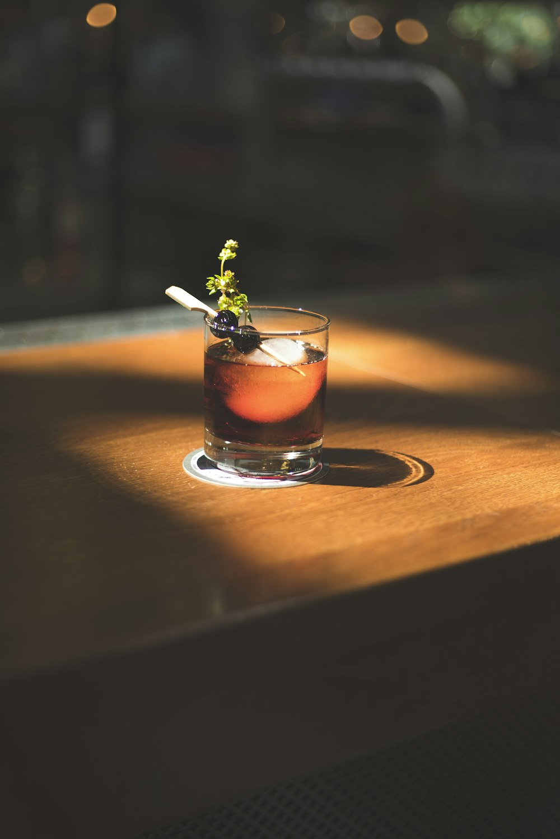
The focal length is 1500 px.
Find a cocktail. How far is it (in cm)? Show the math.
Position in the image: (261, 384)
Edge pixels: (231, 240), (280, 478)
Span in pixels = √((280 − 231)² + (478 − 240)²) = 243 px
Real span ≈ 15.9 cm
Distance from the camera = focal length × real span ÷ span in pixels = 1500 × 15.9 ÷ 243 = 98.1 cm
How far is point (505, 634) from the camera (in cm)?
92.4
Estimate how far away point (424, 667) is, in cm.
89.4
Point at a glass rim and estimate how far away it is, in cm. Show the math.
Position in the image: (283, 330)
Edge pixels: (205, 322), (330, 322)
Span in pixels = 330 − 205 = 125 px
Real span ≈ 8.3 cm
Distance from the camera = focal length × real span ÷ span in pixels = 1500 × 8.3 ÷ 125 = 99.6 cm
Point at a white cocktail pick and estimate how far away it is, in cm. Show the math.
Position in the image: (212, 312)
Edge pixels: (167, 288), (304, 374)
Span in pixels = √((304 − 167)² + (374 − 288)²) = 162 px
Real span ≈ 10.9 cm
Distance from the camera = focal length × real span ÷ span in pixels = 1500 × 10.9 ÷ 162 = 100.9 cm
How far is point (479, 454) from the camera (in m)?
1.054
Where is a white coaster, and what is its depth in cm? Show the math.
Position in the image: (239, 481)
Edge pixels: (183, 467), (323, 476)
Span in pixels = √((323 − 183)² + (476 − 467)²) = 140 px
Real span ≈ 9.3 cm
Distance from the camera = focal length × real span ÷ span in pixels = 1500 × 9.3 ÷ 140 = 99.6 cm
